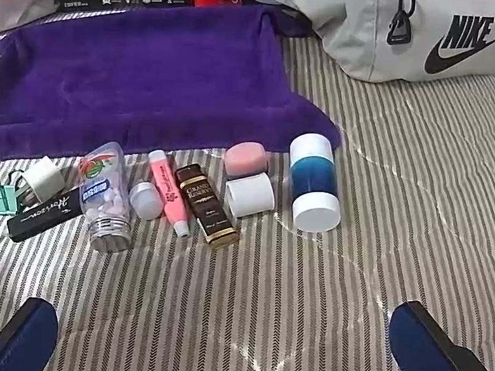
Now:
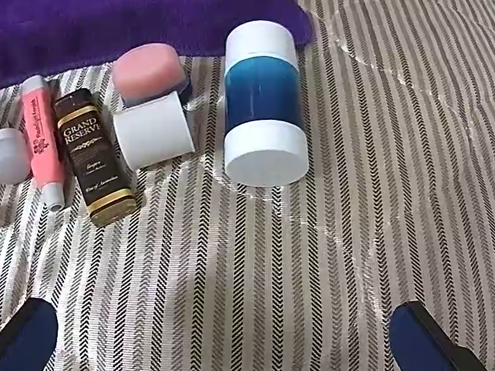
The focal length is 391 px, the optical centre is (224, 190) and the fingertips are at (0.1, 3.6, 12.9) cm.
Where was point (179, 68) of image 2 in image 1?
[266, 159]
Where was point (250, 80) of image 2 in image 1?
[308, 169]
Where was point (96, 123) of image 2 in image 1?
[208, 187]
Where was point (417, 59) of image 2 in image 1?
[405, 158]
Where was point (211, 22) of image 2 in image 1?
[282, 131]
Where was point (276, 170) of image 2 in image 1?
[321, 221]
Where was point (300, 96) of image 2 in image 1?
[334, 179]
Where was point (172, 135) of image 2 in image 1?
[265, 198]
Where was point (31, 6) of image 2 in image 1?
[137, 94]
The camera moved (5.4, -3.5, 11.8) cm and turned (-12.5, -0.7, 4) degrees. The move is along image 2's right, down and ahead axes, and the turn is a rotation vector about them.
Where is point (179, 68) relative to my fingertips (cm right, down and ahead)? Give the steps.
Same point in image 1: (266, 159)
Lens distortion: small
Without the rotation = (266, 159) rotated by (12.5, 0.7, -4) degrees = (267, 67)
Shift in x = 267 - 179 = 88 px
Pixels from centre = 267 - 224 = 43 px
Depth = (focal length * move right - pixels from centre * move ahead) / shift = (391 * 5.4 - 43 * 11.8) / 88 = (2111.4 - 507.4) / 88 = 1604 / 88 = 18.2 cm
Right of the camera: about -2.2 cm
Down from the camera: about -5.9 cm
From the fingertips = (right, down, depth) - fingertips = (-2.2, -5.9, 18.2) - (0.1, 3.6, 12.9) = (-2.3, -9.5, 5.3) cm
Between the fingers? no
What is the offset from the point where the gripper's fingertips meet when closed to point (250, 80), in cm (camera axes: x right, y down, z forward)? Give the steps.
Same point in image 1: (308, 169)
Lens distortion: small
Without the rotation = (308, 169) rotated by (12.5, 0.7, -4) degrees = (312, 75)
Shift in x = 312 - 250 = 62 px
Pixels from centre = 312 - 224 = 88 px
Depth = (focal length * move right - pixels from centre * move ahead) / shift = (391 * 5.4 - 88 * 11.8) / 62 = (2111.4 - 1038.4) / 62 = 1073 / 62 = 17.3 cm
Right of the camera = (x - centre x) * depth / focal length = (250 - 224) * 17.3 / 391 = 1.2 cm
Down from the camera = (y - centre y) * depth / focal length = (80 - 190) * 17.3 / 391 = -4.9 cm
From the fingertips = (right, down, depth) - fingertips = (1.2, -4.9, 17.3) - (0.1, 3.6, 12.9) = (1.1, -8.5, 4.4) cm
Between the fingers? no
